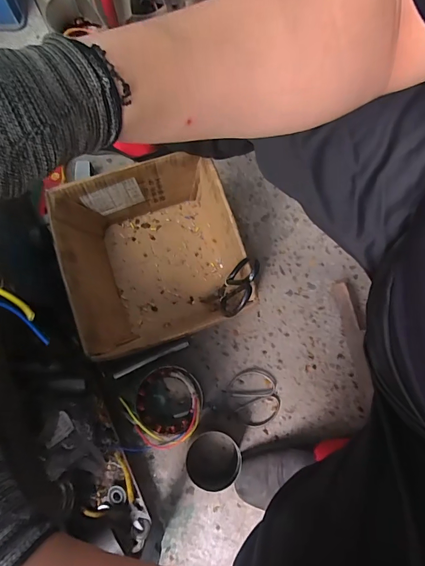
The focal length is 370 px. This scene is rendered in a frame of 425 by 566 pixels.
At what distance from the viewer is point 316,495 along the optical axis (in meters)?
0.325

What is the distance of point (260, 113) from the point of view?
0.256 m

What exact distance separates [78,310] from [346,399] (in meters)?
0.511

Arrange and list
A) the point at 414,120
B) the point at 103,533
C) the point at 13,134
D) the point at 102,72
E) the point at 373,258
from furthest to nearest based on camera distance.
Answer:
the point at 103,533, the point at 373,258, the point at 414,120, the point at 102,72, the point at 13,134

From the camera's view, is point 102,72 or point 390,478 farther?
point 390,478

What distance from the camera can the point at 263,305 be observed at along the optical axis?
74.8 cm

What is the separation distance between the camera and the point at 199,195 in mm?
771

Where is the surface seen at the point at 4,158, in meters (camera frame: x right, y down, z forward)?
(-0.086, -0.052, 0.155)

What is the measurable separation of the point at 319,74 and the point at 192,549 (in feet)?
2.406

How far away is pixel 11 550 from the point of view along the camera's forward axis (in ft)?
0.531

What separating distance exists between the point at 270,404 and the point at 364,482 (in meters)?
0.387

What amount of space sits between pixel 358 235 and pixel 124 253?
18.61 inches

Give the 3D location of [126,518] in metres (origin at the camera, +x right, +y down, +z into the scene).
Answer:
(-0.147, 0.406, 0.642)

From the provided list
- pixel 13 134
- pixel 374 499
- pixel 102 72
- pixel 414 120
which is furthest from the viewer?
pixel 414 120

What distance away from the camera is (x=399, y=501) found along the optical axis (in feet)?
0.986

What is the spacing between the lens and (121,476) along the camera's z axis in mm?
664

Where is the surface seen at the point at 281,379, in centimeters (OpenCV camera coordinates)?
(13.2, 18.4, 71.1)

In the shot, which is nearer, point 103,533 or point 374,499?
point 374,499

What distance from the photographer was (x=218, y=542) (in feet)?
2.139

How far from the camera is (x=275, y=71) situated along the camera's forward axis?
234 millimetres

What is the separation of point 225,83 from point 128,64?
61mm

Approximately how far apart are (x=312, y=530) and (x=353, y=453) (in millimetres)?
80

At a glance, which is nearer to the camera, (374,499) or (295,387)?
(374,499)
